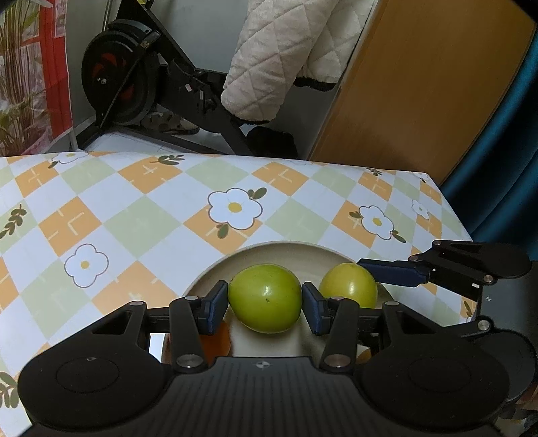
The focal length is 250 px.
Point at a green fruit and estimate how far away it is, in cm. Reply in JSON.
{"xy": [264, 293], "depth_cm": 14.1}
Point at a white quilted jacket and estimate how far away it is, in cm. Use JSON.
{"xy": [288, 40], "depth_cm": 44.6}
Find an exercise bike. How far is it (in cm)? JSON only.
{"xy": [126, 76], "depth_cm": 75.1}
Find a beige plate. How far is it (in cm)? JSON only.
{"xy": [309, 261], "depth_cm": 21.3}
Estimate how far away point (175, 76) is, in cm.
58.5
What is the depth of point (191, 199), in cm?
24.9
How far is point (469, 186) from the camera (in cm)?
42.3
